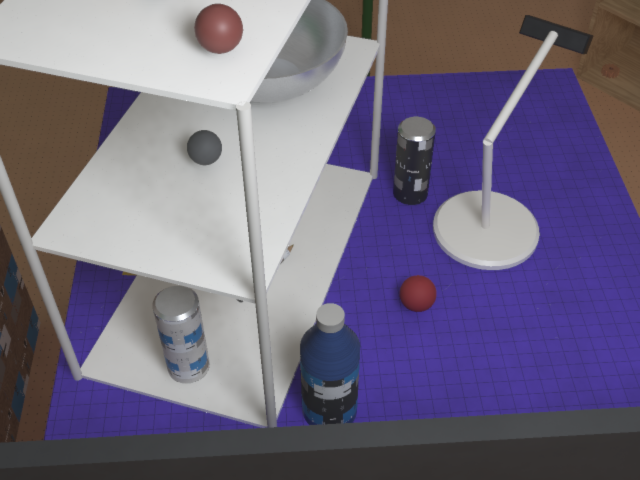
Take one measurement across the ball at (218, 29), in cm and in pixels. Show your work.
Physical span ~ 3.8 cm
Edges: (194, 29), (242, 29)
Span in pixels = 242 - 194 = 48 px
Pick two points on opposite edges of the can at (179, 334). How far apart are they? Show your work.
Physical span ~ 4.9 cm
Edges: (160, 338), (203, 330)
Span in pixels = sqrt((203 - 160)**2 + (338 - 330)**2) = 44 px
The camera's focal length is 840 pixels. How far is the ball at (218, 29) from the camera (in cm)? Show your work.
Distance from the camera = focal length * physical span / span in pixels = 840 * 3.8 / 48 = 66.5 cm
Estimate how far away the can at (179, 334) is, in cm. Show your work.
Distance from the camera = focal length * physical span / span in pixels = 840 * 4.9 / 44 = 93.5 cm
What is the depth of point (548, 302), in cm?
113.6
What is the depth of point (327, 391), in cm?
93.5
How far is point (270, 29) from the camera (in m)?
0.720
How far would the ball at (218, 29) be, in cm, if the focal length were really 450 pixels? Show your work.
Distance from the camera = focal length * physical span / span in pixels = 450 * 3.8 / 48 = 35.6 cm
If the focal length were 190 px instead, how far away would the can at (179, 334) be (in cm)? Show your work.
Distance from the camera = focal length * physical span / span in pixels = 190 * 4.9 / 44 = 21.2 cm
